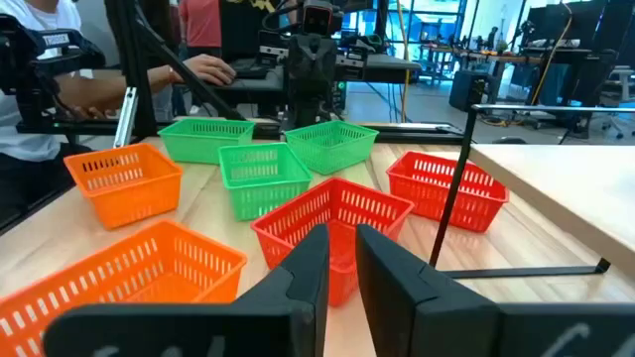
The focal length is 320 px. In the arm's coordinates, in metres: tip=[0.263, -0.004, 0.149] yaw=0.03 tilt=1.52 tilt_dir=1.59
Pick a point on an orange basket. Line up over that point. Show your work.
Orange basket: pixel (166, 266)
Spot straight below the gripper: below the image
Error right in the image ≈ -0.151 m
Error up in the image ≈ 0.166 m
Image right, in the arm's axes = (cos(yaw), sin(yaw)) = (cos(0.03), sin(0.03)) = (1.000, 0.030)
Image up, in the arm's axes = (-sin(yaw), cos(yaw)) = (-0.030, 1.000)
Move = error right × image right + error up × image up = -0.151 × (1.000, 0.030) + 0.166 × (-0.030, 1.000) = (-0.156, 0.161) m
New position = tip + move = (0.263, -0.004) + (-0.156, 0.161) = (0.107, 0.157) m
Distance to move = √((-0.156)² + 0.161²) = 0.224 m
Already lined up (within 0.02 m)? 0.224 ≥ 0.02, so no
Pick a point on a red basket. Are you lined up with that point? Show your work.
Red basket: pixel (340, 203)
Spot straight below the gripper: below the image
Error right in the image ≈ 0.029 m
Error up in the image ≈ 0.281 m
Image right, in the arm's axes = (cos(yaw), sin(yaw)) = (cos(0.03), sin(0.03)) = (1.000, 0.030)
Image up, in the arm's axes = (-sin(yaw), cos(yaw)) = (-0.030, 1.000)
Move = error right × image right + error up × image up = 0.029 × (1.000, 0.030) + 0.281 × (-0.030, 1.000) = (0.021, 0.282) m
New position = tip + move = (0.263, -0.004) + (0.021, 0.282) = (0.284, 0.278) m
Distance to move = √(0.021² + 0.282²) = 0.283 m
Lined up (within 0.02 m)? 0.283 ≥ 0.02, so no
